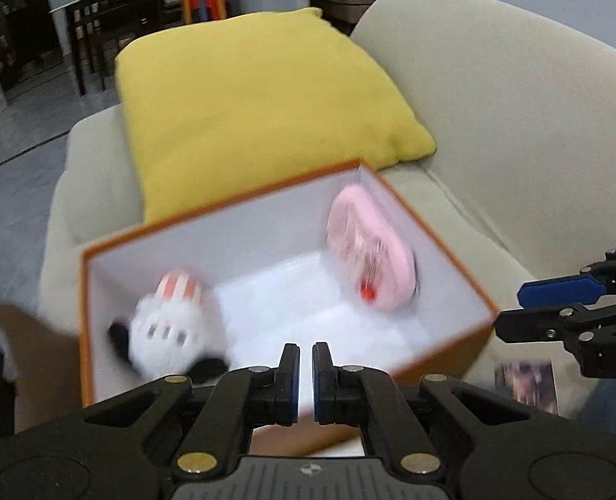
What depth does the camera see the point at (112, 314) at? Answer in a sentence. Seen from the camera, the point at (112, 314) lies at a depth of 30.8 centimetres.
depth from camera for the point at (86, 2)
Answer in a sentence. From where the picture was taken, the point at (86, 2) is about 192.2 centimetres away.
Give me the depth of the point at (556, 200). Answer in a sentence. The camera depth at the point at (556, 200) is 39.2 centimetres.
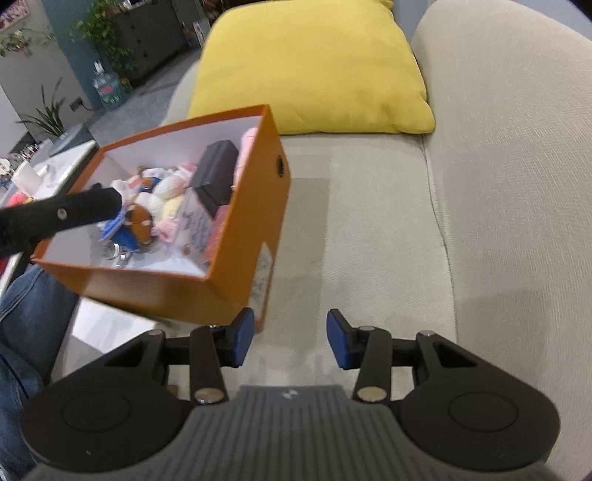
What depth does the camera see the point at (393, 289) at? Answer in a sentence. Seen from the camera, the point at (393, 289) lies at a depth of 27.1 centimetres.
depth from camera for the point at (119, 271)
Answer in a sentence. From where the picture was taken, the point at (119, 271) is about 18.9 centimetres away.
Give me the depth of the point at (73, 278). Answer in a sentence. The camera depth at the point at (73, 278) is 24.0 centimetres.
